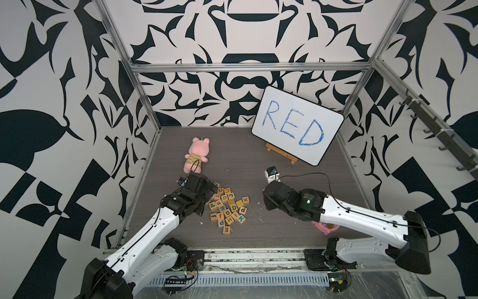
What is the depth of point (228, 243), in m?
0.804
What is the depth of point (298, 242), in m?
0.803
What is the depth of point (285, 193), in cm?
55.3
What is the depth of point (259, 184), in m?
0.972
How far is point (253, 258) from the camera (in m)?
0.769
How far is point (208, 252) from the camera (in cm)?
78.6
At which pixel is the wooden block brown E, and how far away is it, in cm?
(226, 229), 80.9 cm
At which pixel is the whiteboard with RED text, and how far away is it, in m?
(305, 129), 0.951 m
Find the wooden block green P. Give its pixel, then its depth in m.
(212, 205), 0.874 m
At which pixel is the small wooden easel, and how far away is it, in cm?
(293, 159), 101.9 cm
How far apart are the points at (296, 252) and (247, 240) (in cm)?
20.6
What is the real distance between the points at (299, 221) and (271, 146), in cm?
41.1
